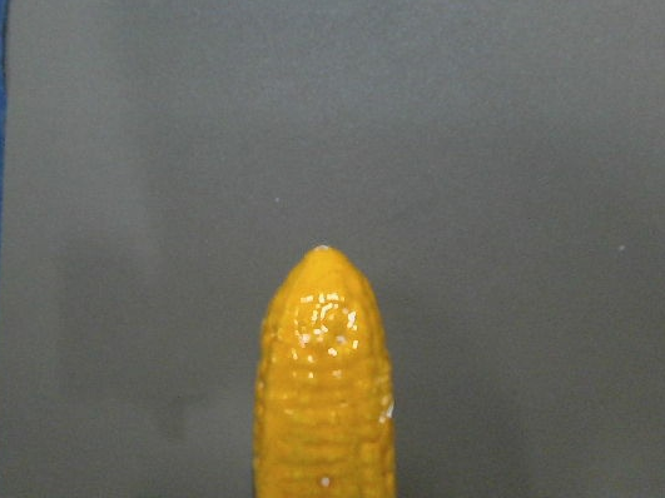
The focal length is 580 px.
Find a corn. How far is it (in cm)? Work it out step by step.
Location: (323, 397)
Edges: (257, 372), (391, 372)
Apparent size = 391 - 257 = 134 px
Actual size: about 3.4 cm
Depth = focal length * actual size / apparent size = 580 * 3.4 / 134 = 14.7 cm
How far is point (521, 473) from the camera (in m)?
0.18
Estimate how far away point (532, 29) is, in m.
0.18
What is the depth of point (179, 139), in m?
0.19
